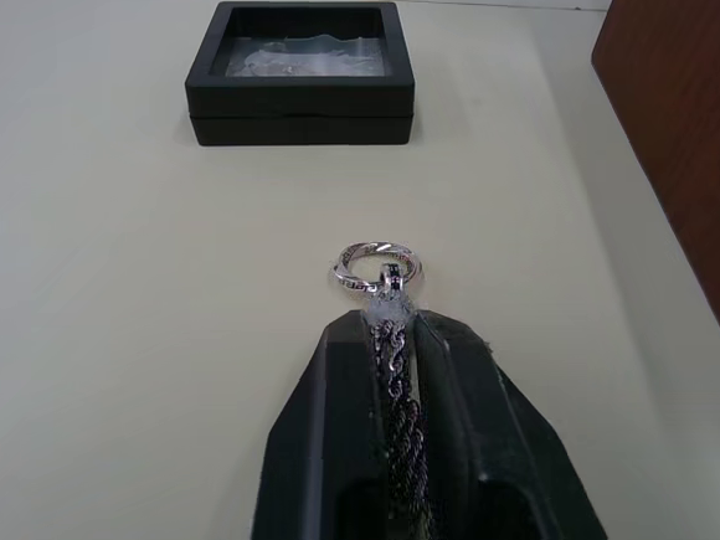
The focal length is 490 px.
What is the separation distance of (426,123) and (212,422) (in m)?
0.117

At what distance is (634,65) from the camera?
6.32 inches

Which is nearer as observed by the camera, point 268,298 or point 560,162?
point 268,298

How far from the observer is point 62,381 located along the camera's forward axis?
3.67 inches

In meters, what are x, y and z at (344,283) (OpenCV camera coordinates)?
(-0.004, 0.003, 0.112)

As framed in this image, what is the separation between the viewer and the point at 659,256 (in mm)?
124

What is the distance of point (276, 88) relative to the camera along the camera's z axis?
0.467ft

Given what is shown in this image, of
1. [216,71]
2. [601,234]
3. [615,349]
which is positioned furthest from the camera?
[216,71]

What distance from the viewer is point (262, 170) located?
0.143m

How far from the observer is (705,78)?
0.401 ft

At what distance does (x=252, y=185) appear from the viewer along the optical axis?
0.138 meters

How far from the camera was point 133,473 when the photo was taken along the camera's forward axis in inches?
3.23

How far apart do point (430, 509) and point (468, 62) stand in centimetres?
16.9

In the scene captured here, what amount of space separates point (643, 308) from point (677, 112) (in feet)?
0.195

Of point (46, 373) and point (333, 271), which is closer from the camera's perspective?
point (46, 373)

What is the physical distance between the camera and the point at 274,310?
10.6 centimetres

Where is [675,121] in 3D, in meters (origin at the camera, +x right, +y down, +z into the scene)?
(0.085, -0.040, 0.133)

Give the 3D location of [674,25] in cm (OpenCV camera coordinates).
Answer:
(8.8, -6.8, 13.9)

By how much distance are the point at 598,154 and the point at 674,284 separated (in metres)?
0.054

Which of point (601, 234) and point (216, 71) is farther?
point (216, 71)

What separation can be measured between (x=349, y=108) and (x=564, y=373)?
0.095 m

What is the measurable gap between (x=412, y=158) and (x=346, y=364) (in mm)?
91

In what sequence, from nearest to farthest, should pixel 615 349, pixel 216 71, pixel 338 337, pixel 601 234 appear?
1. pixel 338 337
2. pixel 615 349
3. pixel 601 234
4. pixel 216 71
